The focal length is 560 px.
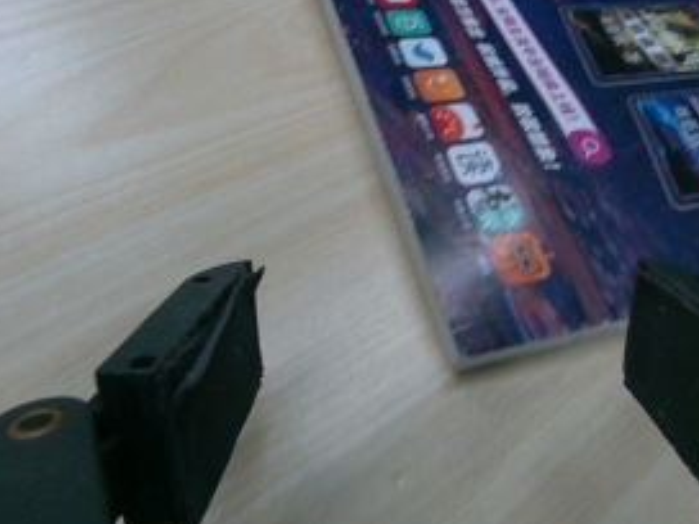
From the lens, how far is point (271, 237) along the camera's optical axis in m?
0.139

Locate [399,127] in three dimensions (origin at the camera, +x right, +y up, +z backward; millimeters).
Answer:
(14, 37, -152)

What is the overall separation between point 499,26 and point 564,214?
0.076 m

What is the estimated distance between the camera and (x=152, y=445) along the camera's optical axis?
0.216 feet

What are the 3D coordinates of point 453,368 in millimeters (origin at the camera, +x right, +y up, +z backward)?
(24, -24, -124)

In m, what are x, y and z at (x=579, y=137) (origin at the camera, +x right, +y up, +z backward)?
(0.066, 0.036, -0.153)

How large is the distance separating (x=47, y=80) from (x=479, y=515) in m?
0.158

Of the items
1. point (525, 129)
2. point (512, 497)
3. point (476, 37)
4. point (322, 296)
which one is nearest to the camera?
point (512, 497)

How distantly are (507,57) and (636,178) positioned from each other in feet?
0.183

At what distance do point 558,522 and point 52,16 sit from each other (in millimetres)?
196

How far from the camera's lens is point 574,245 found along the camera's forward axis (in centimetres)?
13.4

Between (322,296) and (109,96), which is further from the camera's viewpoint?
(109,96)

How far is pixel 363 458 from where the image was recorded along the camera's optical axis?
0.369 ft

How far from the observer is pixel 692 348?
7.3 centimetres

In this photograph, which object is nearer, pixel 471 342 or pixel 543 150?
pixel 471 342

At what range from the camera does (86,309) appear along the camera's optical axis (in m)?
0.126

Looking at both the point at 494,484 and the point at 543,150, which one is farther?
the point at 543,150

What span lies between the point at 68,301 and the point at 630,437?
0.127 m

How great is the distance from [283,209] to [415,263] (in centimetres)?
3.6

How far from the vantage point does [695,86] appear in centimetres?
16.9

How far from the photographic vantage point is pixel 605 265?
130 millimetres

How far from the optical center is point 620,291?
0.417 feet

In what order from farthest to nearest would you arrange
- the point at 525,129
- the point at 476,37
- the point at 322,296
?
the point at 476,37, the point at 525,129, the point at 322,296
